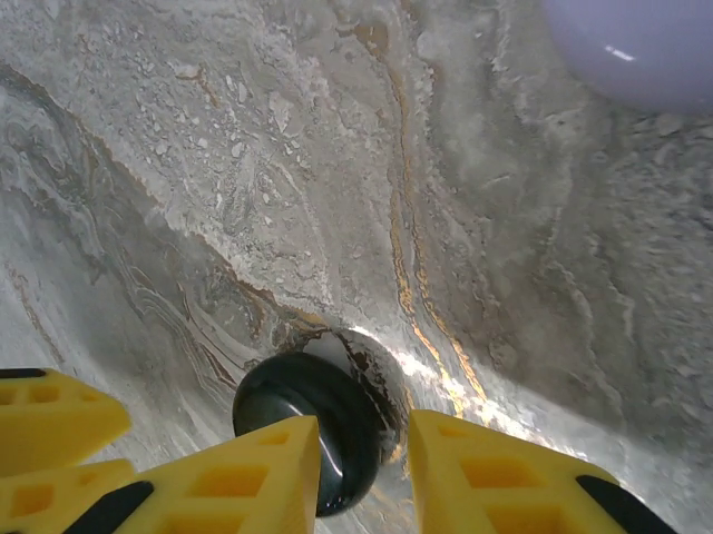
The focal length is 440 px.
Is pixel (605,101) farther from the camera than pixel (135,80), or is it the other way around? Reply in plain English. Of pixel (605,101) and pixel (135,80), the one sitting further away is pixel (135,80).
What depth would a depth sensor at the camera report for pixel (527,379)? Reply in plain English. Pixel (527,379) appears at a camera distance of 10.2 centimeters.
Assess if pixel (462,65) is at a larger distance from the camera than the pale lilac puck at (646,46). yes
Could you estimate how far pixel (495,375) is from the camera? Reply in plain English. The camera is separated from pixel (495,375) by 10.6 centimeters.
How far off is pixel (486,310) from whoever took this picture? Reply in plain English. Pixel (486,310) lies at roughly 10.4 centimeters from the camera.
What depth would a depth sensor at the camera report for pixel (334,384)? Reply in plain English. Measured from the camera, pixel (334,384) is 11.9 centimeters away.
What's the as-the-crow-flies distance from pixel (334,384) to the pale lilac puck at (646,46)? Reply in plain English. Measured in 3D, the distance from pixel (334,384) to the pale lilac puck at (646,46) is 9.9 centimeters.
